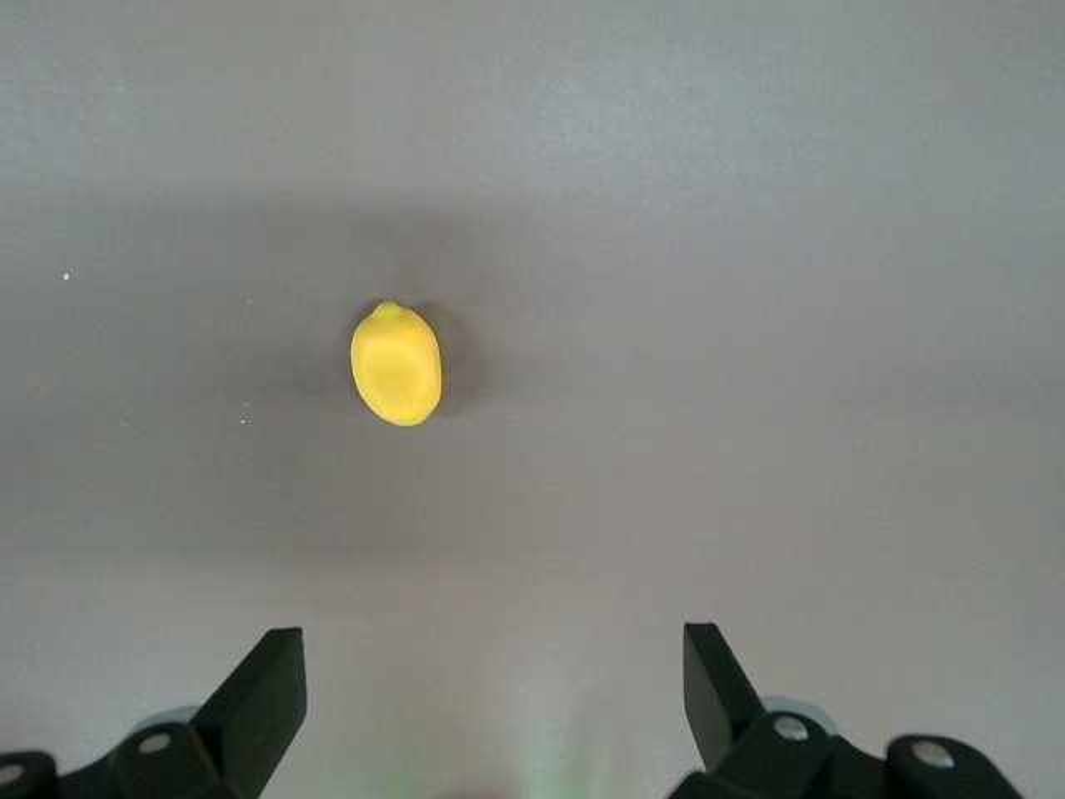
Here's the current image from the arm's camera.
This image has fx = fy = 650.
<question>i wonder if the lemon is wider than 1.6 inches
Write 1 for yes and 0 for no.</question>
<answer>1</answer>
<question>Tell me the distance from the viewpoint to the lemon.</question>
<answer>17.2 inches</answer>
